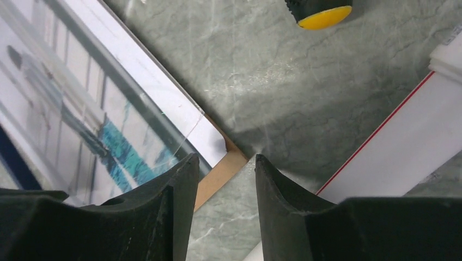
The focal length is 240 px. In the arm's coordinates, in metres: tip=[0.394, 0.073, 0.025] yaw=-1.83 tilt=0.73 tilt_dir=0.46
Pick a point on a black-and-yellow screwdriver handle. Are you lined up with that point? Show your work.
Black-and-yellow screwdriver handle: pixel (318, 13)
Spot straight below the gripper: (234, 153)
Offset right in the image: about 0.050 m
Offset up in the image: about 0.080 m
Image right, in the arm's axes = (cos(yaw), sin(yaw)) = (cos(-1.83), sin(-1.83)) = (-0.256, -0.967)
Image up, in the arm's axes = (-sin(yaw), cos(yaw)) = (0.967, -0.256)
Move = offset right * image right + offset up * image up = 0.050 * (-0.256, -0.967) + 0.080 * (0.967, -0.256) = (0.065, -0.069) m
Target = tip + move = (0.394, 0.073) + (0.065, -0.069) = (0.459, 0.004) m
Length of the move = sqrt(0.065^2 + (-0.069)^2) = 0.095 m
Lined up (within 0.02 m)? 0.095 >= 0.02, so no
